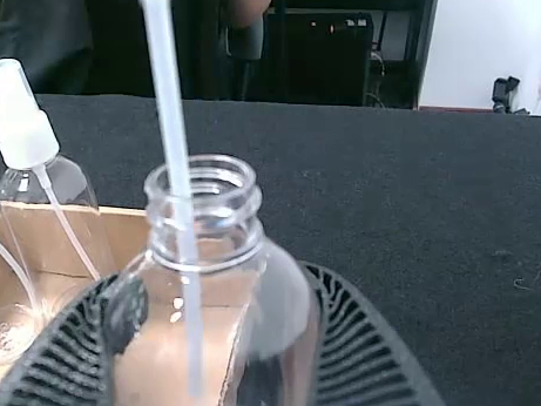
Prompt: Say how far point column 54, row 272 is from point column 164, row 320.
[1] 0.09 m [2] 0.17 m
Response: [2] 0.17 m

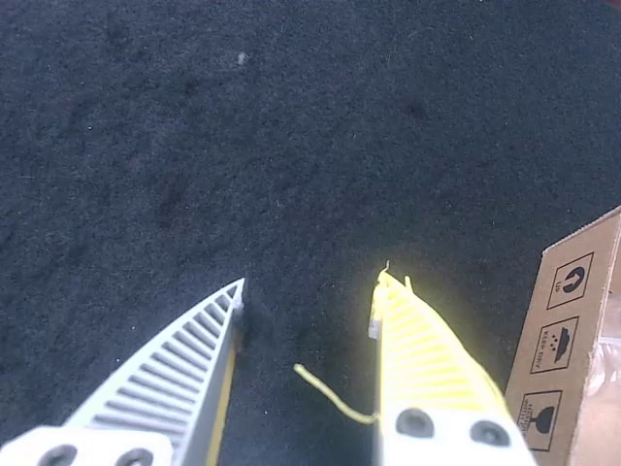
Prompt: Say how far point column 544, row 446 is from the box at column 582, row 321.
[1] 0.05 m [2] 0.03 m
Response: [1] 0.05 m

